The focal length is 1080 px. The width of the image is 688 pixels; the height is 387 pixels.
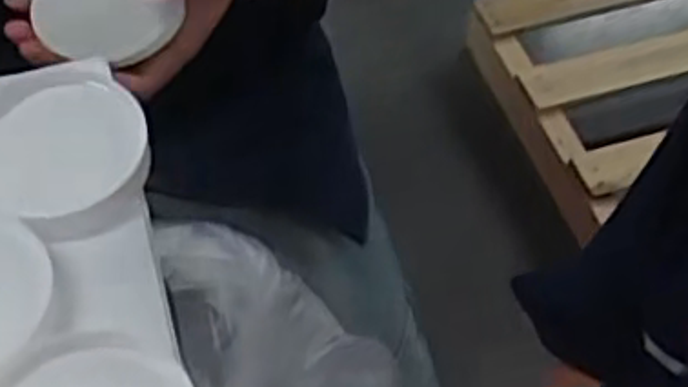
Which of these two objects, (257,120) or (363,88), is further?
(363,88)

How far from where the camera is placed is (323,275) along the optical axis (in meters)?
0.816

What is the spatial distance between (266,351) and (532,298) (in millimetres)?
249

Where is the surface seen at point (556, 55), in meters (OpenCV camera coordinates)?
(0.316, -0.206, 1.605)

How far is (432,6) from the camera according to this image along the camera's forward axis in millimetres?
1691

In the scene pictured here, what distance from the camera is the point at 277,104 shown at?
0.957 metres

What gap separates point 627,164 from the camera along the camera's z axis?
148.8 centimetres

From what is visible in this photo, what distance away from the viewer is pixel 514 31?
160.6 cm

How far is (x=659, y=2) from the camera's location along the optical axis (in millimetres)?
1694

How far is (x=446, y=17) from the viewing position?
5.680 ft

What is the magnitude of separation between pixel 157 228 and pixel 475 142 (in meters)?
1.275

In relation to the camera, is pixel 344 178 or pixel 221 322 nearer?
pixel 221 322

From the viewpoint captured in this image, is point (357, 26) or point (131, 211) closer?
point (131, 211)

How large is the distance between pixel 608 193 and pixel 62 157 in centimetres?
111.4

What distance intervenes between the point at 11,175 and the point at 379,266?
43.8 cm

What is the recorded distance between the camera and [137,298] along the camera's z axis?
41.5cm

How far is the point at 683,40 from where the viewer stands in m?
1.650

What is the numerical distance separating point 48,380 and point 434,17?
1.378m

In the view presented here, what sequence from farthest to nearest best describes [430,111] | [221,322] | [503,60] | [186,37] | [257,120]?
[430,111] > [503,60] > [257,120] > [221,322] > [186,37]

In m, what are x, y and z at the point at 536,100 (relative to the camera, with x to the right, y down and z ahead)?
(0.275, -0.133, 1.543)

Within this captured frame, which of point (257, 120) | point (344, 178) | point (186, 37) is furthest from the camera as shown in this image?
point (344, 178)

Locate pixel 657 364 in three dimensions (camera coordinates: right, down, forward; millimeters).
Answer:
(112, 61, 389)

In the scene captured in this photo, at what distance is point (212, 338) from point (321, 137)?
38.0 centimetres
